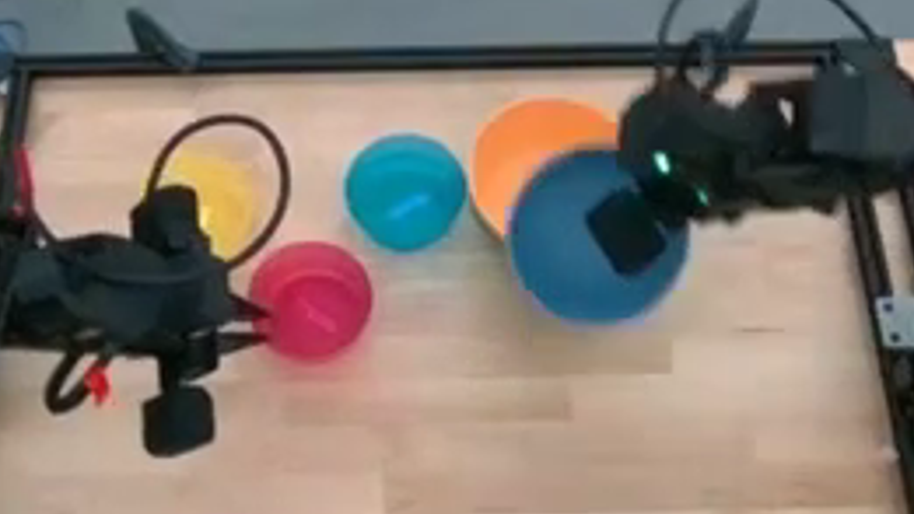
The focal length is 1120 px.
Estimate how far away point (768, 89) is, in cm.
74.6
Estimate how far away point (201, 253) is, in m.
0.726
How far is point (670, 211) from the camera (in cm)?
85.8
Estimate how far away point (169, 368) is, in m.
0.772
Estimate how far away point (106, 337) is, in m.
0.734
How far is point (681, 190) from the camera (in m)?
0.845
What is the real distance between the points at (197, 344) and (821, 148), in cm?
43.1
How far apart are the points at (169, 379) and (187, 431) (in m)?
0.046
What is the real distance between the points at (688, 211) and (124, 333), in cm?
43.3
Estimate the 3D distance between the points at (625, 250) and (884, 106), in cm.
22.1
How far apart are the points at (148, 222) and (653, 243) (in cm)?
37.6
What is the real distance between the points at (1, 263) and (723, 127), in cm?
46.2
